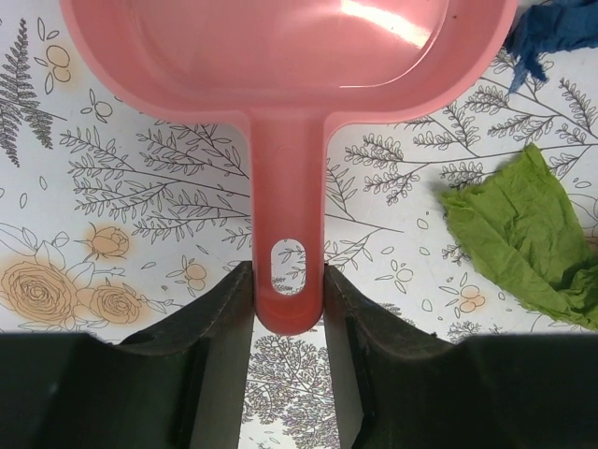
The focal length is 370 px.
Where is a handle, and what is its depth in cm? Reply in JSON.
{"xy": [287, 140], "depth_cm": 12.2}
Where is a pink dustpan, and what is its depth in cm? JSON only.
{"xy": [287, 70], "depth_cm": 13.6}
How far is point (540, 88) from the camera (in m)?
0.14
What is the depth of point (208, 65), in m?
0.14
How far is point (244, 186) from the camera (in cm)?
16.7
